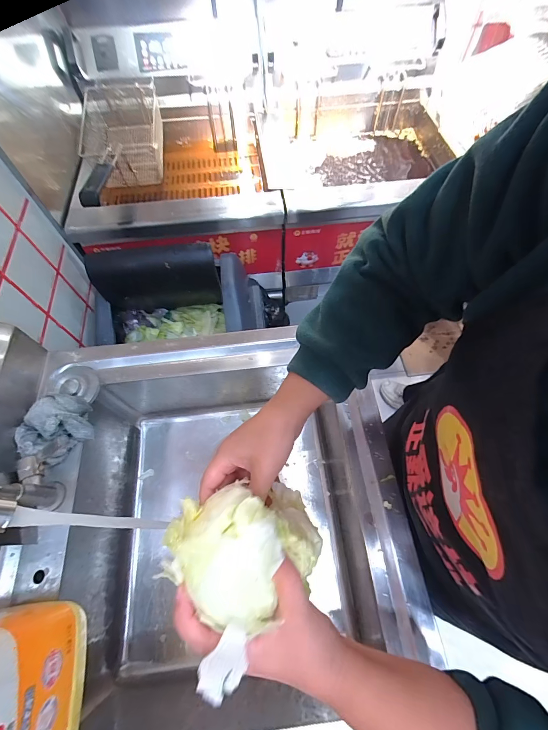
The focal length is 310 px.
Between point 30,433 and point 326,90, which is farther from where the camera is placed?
point 326,90

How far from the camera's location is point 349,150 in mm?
1061

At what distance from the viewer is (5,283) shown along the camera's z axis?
1.873 feet

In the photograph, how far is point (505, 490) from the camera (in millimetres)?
161

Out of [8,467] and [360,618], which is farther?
[360,618]

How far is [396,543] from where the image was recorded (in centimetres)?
42.1

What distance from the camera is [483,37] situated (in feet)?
2.888

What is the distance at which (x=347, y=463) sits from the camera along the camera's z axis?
49.3cm

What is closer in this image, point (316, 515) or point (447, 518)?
point (447, 518)

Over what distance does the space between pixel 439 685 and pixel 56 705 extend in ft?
1.178

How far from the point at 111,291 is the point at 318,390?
571 millimetres

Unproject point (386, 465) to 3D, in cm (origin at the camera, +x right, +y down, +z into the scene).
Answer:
(16.8, 14.9, 46.7)

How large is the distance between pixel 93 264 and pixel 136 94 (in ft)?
1.939

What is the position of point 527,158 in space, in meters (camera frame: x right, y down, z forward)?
(0.144, -0.117, 0.178)

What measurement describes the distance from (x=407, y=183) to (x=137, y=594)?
1.038m

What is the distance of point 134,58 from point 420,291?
3.476ft

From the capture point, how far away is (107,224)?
738 millimetres

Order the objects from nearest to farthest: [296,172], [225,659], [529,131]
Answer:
[529,131], [225,659], [296,172]

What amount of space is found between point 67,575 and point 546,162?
0.665 meters

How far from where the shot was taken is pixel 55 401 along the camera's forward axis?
1.583ft

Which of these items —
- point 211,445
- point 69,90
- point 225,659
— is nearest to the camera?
point 225,659

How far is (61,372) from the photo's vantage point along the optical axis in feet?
1.706

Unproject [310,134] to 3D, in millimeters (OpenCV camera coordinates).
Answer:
(116, -735, 998)
